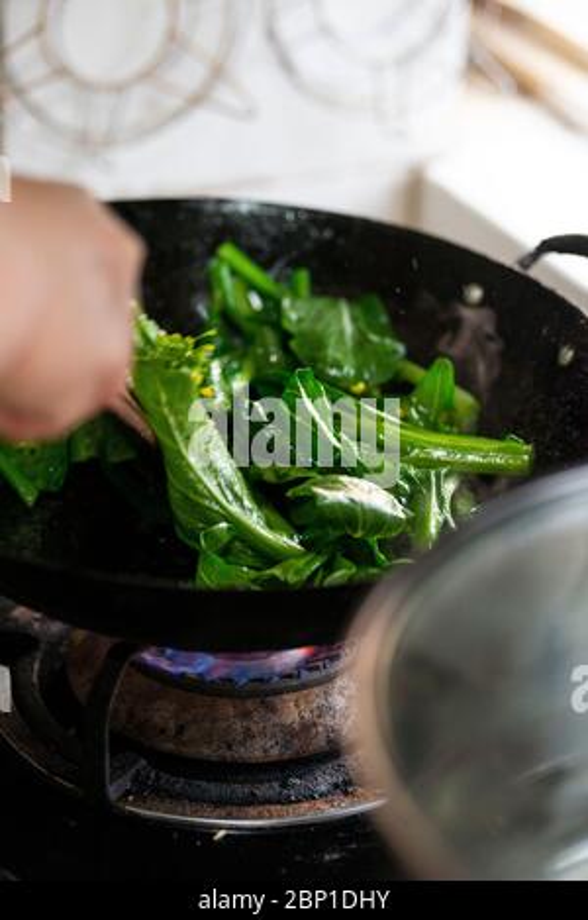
Q1. Straight-line distance, the green stem located at (x=443, y=446) to the green leafy vegetable located at (x=198, y=450)?
Options: 13.1 cm | 19.0 cm | 9.0 cm
A1. 13.1 cm

Q2. Let me know the depth of the green leafy vegetable located at (x=198, y=450).
Options: 135.4 cm | 224.8 cm | 373.1 cm | 81.6 cm
A2. 81.6 cm

Q3. What's the depth of the gas burner located at (x=224, y=701) in this frame?
Options: 284.7 cm | 155.6 cm | 85.1 cm
A3. 85.1 cm

Q4. Camera-to-green stem located at (x=443, y=446) range?
Options: 87.3 cm | 42.6 cm
A4. 87.3 cm

Q5. Depth check: which is nearer the camera, the spot at (x=38, y=269) or the spot at (x=342, y=711)?
Options: the spot at (x=38, y=269) | the spot at (x=342, y=711)
A5. the spot at (x=38, y=269)

